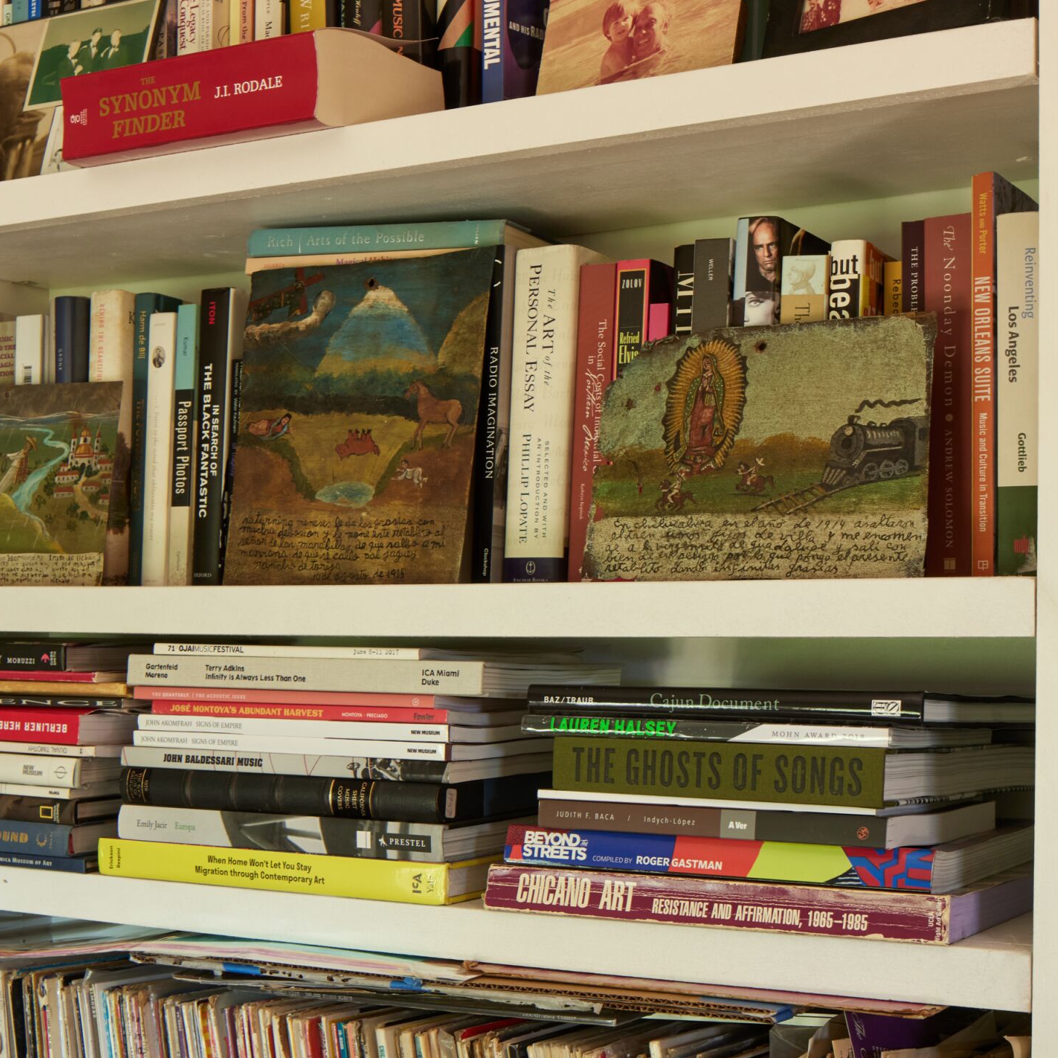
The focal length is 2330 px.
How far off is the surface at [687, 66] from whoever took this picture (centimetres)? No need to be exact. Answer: 146 cm
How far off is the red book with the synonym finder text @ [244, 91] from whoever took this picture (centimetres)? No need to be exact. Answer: 156 cm
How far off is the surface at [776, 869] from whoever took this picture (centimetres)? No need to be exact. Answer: 140 cm
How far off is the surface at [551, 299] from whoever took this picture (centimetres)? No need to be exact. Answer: 156 cm
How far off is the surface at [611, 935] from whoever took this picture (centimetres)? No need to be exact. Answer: 144 cm
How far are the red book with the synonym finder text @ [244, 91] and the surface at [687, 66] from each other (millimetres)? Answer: 305 mm
